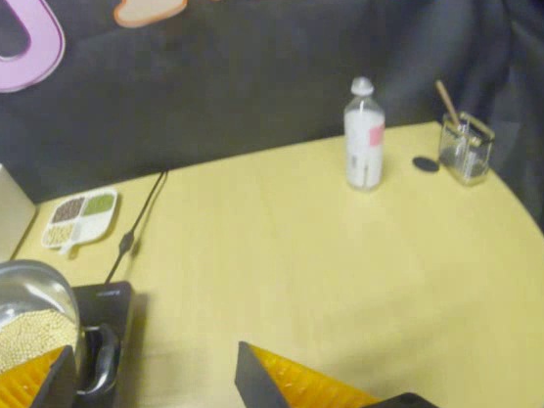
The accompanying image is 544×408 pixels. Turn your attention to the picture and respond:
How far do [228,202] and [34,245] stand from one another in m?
0.404

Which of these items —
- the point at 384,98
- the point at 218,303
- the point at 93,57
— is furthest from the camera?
the point at 384,98

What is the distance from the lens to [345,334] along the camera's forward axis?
1.029ft

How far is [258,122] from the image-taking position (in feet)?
1.942

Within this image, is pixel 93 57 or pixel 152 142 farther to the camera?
pixel 152 142

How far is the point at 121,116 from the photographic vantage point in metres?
0.511

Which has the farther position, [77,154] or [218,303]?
[77,154]

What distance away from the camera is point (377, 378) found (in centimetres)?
26.8

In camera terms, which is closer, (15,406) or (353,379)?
(15,406)

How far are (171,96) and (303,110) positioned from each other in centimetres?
25.0

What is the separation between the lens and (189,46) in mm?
453

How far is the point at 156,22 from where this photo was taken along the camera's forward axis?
407mm

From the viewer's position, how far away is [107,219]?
0.505 m

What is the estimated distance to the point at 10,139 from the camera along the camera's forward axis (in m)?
0.465

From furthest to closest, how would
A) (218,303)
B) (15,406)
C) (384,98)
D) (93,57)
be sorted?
(384,98) → (93,57) → (218,303) → (15,406)

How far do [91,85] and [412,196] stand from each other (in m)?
0.583

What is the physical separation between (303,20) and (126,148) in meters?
0.441

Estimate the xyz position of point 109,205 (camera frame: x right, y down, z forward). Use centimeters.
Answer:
(-30.8, 0.2, 53.8)

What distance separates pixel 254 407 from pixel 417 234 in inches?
15.11

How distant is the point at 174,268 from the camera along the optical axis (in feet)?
1.374

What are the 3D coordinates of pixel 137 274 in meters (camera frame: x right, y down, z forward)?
(-0.192, 0.118, 0.414)

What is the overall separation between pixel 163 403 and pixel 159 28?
59.5cm

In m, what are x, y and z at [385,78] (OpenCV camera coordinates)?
(0.251, -0.275, 0.561)
